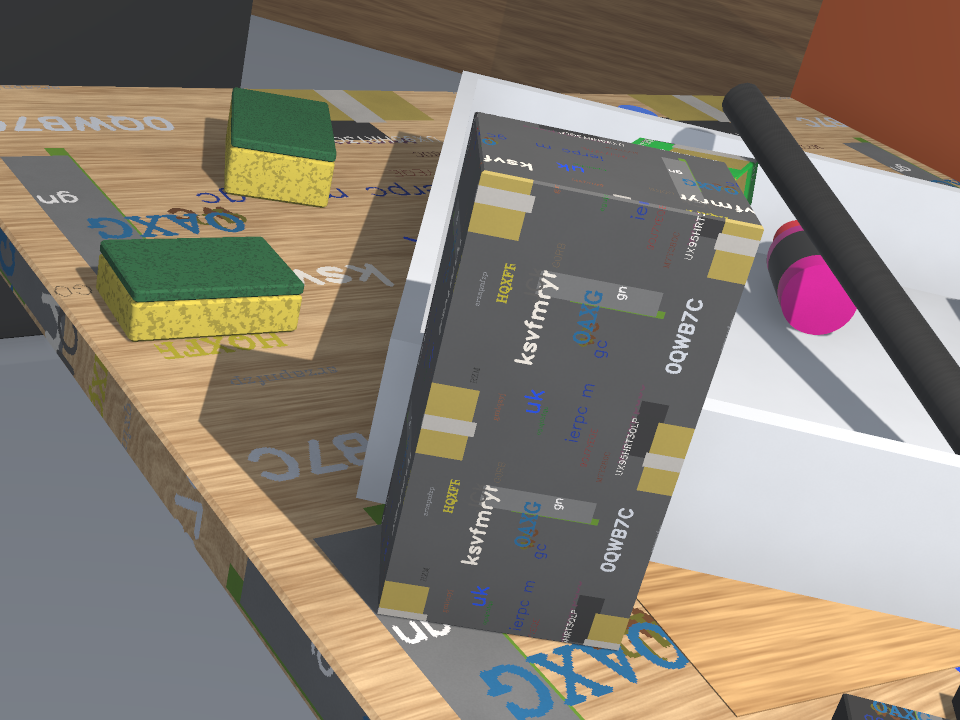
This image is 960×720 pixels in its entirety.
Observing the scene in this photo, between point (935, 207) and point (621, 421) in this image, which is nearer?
point (621, 421)

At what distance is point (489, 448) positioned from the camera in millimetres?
452

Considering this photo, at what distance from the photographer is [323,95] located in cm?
100.3

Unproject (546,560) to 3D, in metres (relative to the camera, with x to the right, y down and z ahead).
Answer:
(0.024, 0.071, 0.475)

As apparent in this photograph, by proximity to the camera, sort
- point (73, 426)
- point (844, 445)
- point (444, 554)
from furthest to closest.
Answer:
1. point (73, 426)
2. point (844, 445)
3. point (444, 554)

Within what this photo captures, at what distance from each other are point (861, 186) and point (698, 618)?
0.446 meters

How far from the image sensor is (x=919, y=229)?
0.888 m

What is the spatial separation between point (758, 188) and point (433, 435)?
1.631 ft

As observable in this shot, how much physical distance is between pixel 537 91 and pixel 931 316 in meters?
0.296

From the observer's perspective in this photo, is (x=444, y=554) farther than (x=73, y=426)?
No

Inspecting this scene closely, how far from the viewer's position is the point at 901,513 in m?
0.534

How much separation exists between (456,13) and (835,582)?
3675 millimetres

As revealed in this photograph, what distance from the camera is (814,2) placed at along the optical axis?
12.514 feet

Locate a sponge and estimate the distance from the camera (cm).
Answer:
(197, 287), 61.9 cm

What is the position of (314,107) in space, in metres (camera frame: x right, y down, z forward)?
(-0.107, -0.163, 0.858)

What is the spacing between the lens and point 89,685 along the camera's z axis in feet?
4.994

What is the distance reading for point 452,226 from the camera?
0.464 m

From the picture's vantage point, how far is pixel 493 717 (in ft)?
1.477
